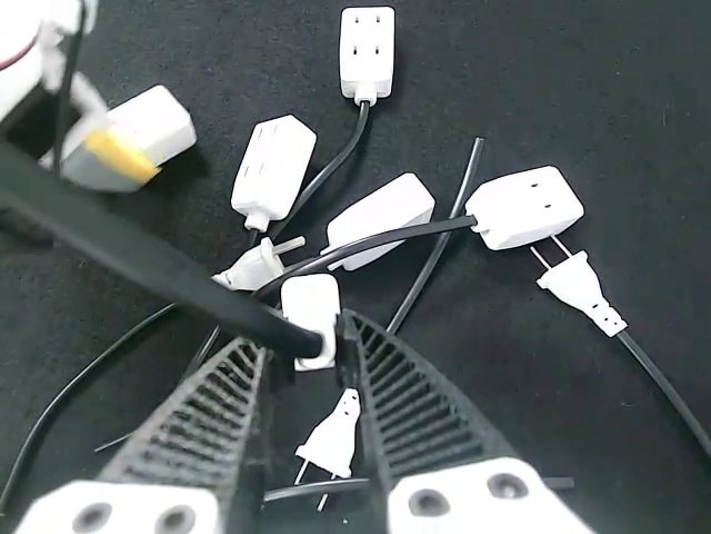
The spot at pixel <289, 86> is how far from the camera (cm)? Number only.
28.9
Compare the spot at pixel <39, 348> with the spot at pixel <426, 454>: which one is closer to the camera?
spot at pixel <426, 454>
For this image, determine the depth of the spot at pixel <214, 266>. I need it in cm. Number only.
24.8
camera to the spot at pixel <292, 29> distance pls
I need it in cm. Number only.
30.6
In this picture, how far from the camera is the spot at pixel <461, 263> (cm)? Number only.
24.4
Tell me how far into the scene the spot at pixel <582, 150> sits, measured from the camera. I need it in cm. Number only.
26.5
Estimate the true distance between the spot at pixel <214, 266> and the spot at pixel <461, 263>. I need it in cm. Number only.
12.0
